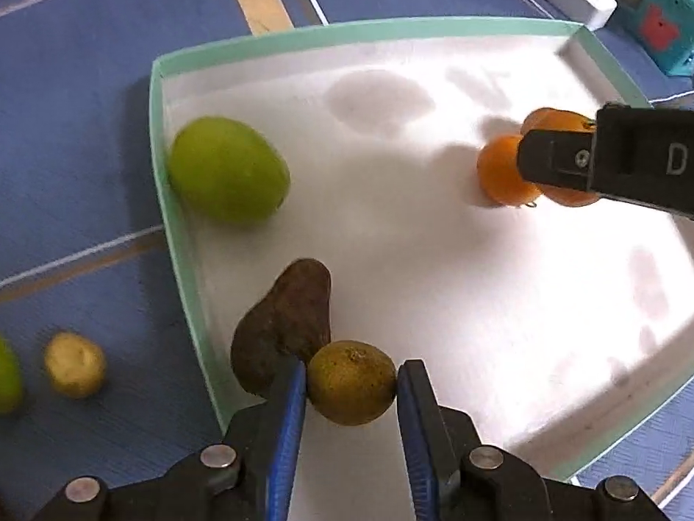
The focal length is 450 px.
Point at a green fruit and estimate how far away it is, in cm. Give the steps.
Pixel: (226, 170)
Edges: (206, 215), (250, 127)
Size in pixels = sqrt((250 - 206)**2 + (215 - 127)**2) = 98 px
Actual size ~ 3.7 cm
Distance from the camera = focal length * actual size / size in pixels = 450 * 3.7 / 98 = 17.0 cm
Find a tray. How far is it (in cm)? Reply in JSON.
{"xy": [556, 323], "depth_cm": 18.9}
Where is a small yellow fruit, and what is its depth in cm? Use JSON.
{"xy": [74, 363], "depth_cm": 13.4}
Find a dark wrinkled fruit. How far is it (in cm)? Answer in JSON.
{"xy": [283, 330], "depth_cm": 14.1}
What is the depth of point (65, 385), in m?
0.13
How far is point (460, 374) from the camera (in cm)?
17.3
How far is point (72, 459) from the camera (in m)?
0.14
